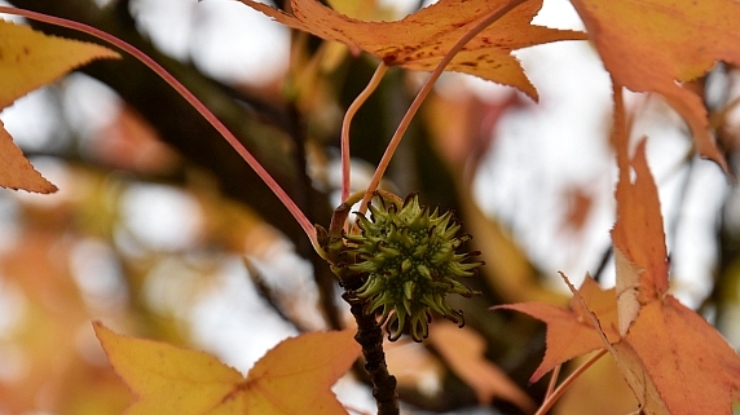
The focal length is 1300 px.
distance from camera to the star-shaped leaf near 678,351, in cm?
about 31.4 cm
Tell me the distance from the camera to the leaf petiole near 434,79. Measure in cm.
about 30.4 cm
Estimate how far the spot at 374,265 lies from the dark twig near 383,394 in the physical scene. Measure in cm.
about 3.3 cm
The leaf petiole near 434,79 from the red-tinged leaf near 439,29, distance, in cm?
about 1.2 cm
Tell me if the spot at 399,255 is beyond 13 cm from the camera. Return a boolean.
true
